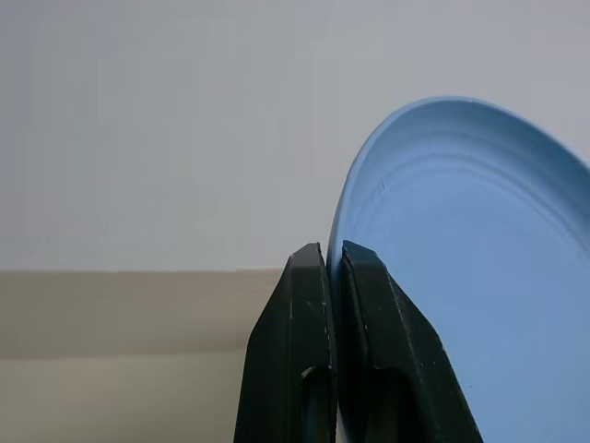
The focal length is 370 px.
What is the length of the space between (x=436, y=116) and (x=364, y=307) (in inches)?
4.41

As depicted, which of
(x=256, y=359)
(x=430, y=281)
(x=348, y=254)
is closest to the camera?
(x=256, y=359)

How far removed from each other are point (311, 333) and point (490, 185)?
148mm

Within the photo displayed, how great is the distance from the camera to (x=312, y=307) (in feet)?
0.222

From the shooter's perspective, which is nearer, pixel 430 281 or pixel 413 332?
pixel 413 332

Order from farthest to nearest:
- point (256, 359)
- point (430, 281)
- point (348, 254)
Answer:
1. point (430, 281)
2. point (348, 254)
3. point (256, 359)

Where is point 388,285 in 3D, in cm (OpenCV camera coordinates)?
(1.9, 1.3, 7.3)

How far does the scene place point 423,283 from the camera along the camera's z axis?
5.40 inches

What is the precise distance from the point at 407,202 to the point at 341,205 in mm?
56

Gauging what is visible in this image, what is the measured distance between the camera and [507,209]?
0.174 m

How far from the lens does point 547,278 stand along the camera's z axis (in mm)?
169

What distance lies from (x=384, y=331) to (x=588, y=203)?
17.6 centimetres

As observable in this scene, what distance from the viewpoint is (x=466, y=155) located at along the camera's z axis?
17.0 cm

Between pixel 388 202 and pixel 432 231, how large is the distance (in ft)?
0.084

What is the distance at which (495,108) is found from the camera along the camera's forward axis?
6.40 inches

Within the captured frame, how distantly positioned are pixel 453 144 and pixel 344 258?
11.1 centimetres

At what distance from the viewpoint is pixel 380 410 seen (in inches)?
2.46

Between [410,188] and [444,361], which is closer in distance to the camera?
[444,361]

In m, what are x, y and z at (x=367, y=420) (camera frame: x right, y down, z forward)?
(0.013, 0.035, 0.064)

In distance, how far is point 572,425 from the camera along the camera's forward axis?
0.127 metres

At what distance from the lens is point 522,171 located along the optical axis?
181 millimetres

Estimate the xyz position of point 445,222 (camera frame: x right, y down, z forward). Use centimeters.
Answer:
(6.4, 0.0, 15.4)
